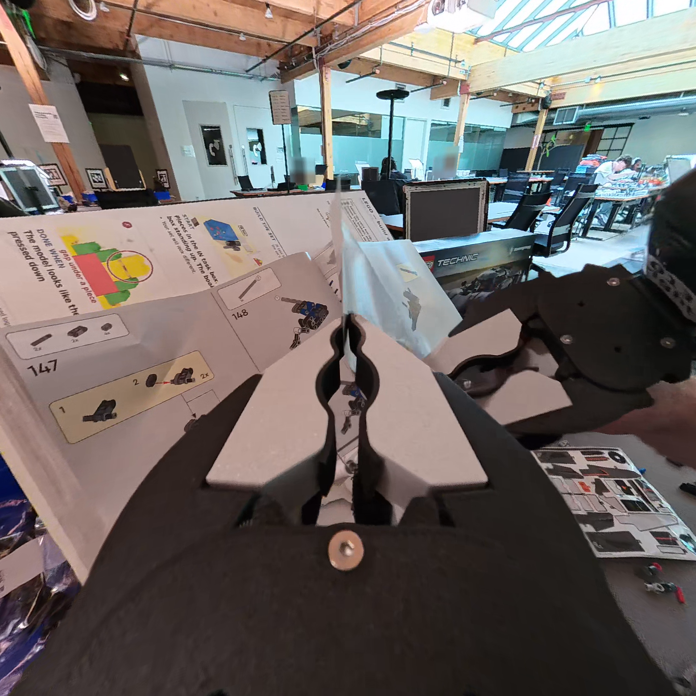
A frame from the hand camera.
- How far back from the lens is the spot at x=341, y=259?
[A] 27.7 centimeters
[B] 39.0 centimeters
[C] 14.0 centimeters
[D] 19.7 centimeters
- [C]
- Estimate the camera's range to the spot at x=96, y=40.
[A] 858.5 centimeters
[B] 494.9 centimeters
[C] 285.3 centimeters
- [B]
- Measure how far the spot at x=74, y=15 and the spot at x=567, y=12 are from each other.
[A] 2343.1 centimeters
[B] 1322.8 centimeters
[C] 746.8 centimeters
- [C]
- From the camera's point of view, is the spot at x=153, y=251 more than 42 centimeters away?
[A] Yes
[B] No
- [B]
